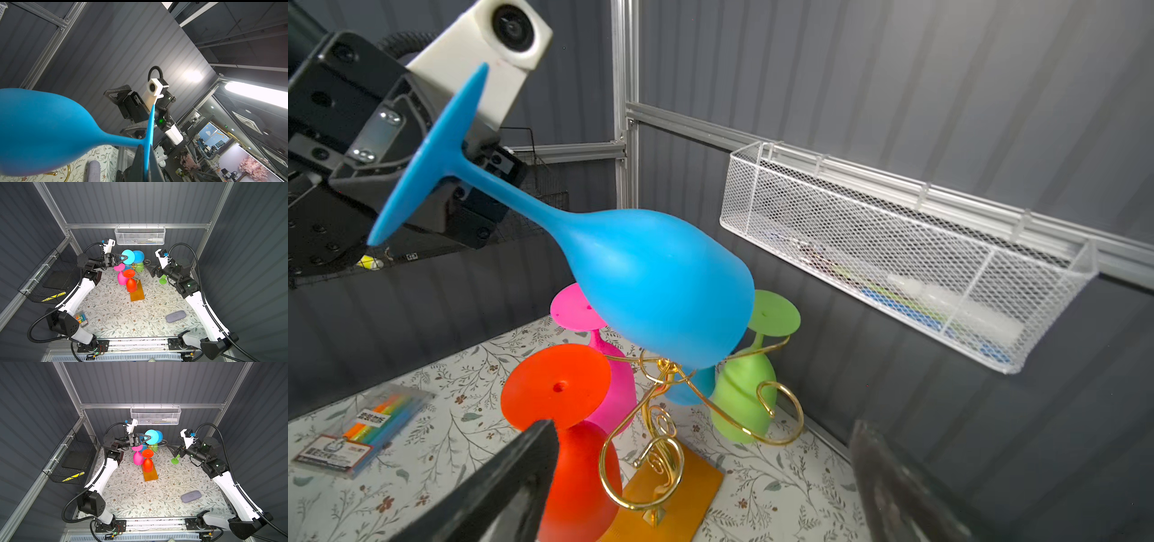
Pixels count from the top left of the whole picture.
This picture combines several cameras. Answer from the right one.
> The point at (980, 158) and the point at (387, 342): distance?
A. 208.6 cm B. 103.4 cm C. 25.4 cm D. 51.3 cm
B. 103.4 cm
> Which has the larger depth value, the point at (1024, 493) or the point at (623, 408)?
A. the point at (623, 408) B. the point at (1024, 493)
B. the point at (1024, 493)
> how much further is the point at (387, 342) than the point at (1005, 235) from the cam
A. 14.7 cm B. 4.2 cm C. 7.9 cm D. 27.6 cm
D. 27.6 cm
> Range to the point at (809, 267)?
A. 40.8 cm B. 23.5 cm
A. 40.8 cm
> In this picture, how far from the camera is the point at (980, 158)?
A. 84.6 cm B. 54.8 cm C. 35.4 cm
C. 35.4 cm
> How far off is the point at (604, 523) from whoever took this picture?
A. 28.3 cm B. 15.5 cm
A. 28.3 cm
